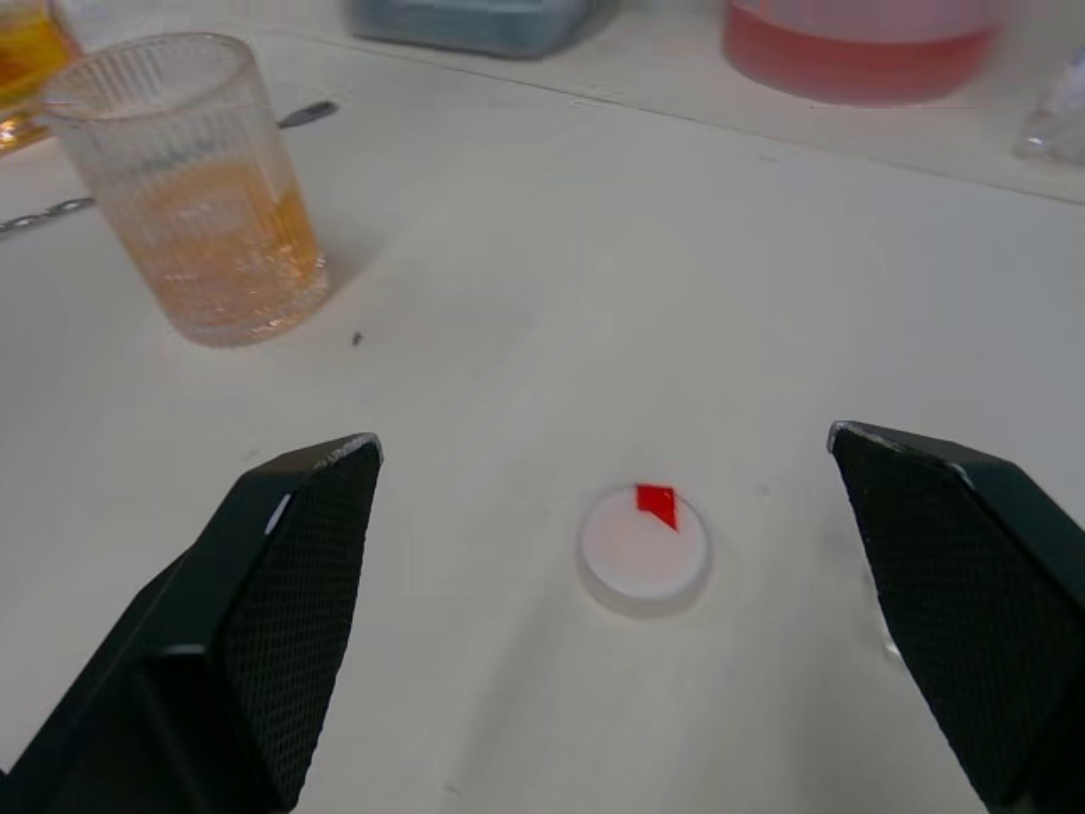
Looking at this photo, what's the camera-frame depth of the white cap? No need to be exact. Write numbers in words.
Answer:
seven inches
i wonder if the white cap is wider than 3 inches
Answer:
no
